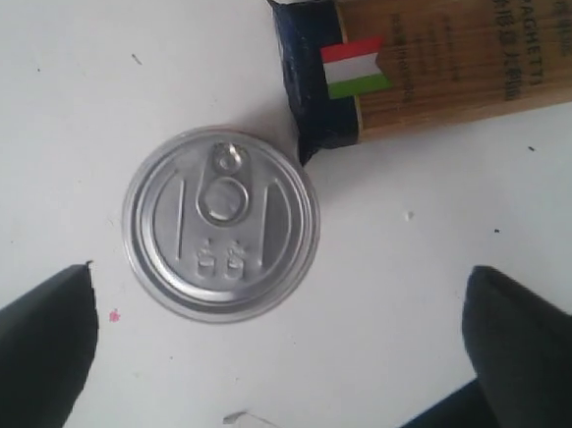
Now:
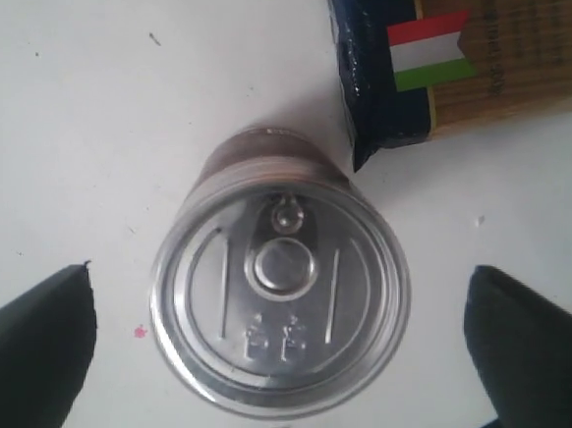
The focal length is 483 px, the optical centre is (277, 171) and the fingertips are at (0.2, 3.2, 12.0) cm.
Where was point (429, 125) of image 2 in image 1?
[357, 127]
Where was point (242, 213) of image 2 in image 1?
[194, 159]
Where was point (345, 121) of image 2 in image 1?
[291, 127]
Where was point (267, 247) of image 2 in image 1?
[213, 185]
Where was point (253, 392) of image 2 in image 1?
[202, 304]
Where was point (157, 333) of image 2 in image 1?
[131, 258]
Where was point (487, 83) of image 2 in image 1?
[402, 94]
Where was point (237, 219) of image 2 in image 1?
[190, 163]
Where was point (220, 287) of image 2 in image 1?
[177, 217]
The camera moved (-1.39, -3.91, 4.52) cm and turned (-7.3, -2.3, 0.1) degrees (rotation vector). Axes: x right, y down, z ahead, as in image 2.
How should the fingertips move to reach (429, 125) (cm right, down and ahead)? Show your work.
In image 1: (357, 127)
Lens distortion: small
With the camera's turn undone = (357, 127) rotated by (7.3, 2.3, -0.1) degrees = (379, 63)
Disparity in y = 63 − 125 = -62 px
Pixels from centre = 63 − 171 = -108 px
Depth = (focal length × move down − pixels from centre × move ahead) ÷ disparity = (483 × (-3.91) − (-108) × 4.52) ÷ (-62) = (-1888.53 − (-488.16)) ÷ (-62) = -1400.37 ÷ (-62) = 22.6 cm
Right of the camera = (x − centre x) × depth ÷ focal length = (429 − 277) × 22.6 ÷ 483 = 7.1 cm
Down from the camera = (y − centre y) × depth ÷ focal length = (125 − 171) × 22.6 ÷ 483 = -2.2 cm
Offset = (right, down, depth) − fingertips = (7.1, -2.2, 22.6) − (0.2, 3.2, 12.0) = (6.9, -5.4, 10.6) cm
If I closed now, would that point be between the fingertips? no
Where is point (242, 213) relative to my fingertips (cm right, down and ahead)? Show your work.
In image 1: (194, 159)
Lens distortion: small
With the camera's turn undone = (194, 159) rotated by (7.3, 2.3, -0.1) degrees = (213, 97)
Disparity in y = 97 − 213 = -116 px
Pixels from centre = 97 − 171 = -74 px
Depth = (focal length × move down − pixels from centre × move ahead) ÷ disparity = (483 × (-3.91) − (-74) × 4.52) ÷ (-116) = (-1888.53 − (-334.48)) ÷ (-116) = -1554.05 ÷ (-116) = 13.4 cm
Right of the camera = (x − centre x) × depth ÷ focal length = (242 − 277) × 13.4 ÷ 483 = -1.0 cm
Down from the camera = (y − centre y) × depth ÷ focal length = (213 − 171) × 13.4 ÷ 483 = 1.2 cm
Offset = (right, down, depth) − fingertips = (-1.0, 1.2, 13.4) − (0.2, 3.2, 12.0) = (-1.2, -2.0, 1.4) cm
If I closed now, would that point be between the fingertips? no
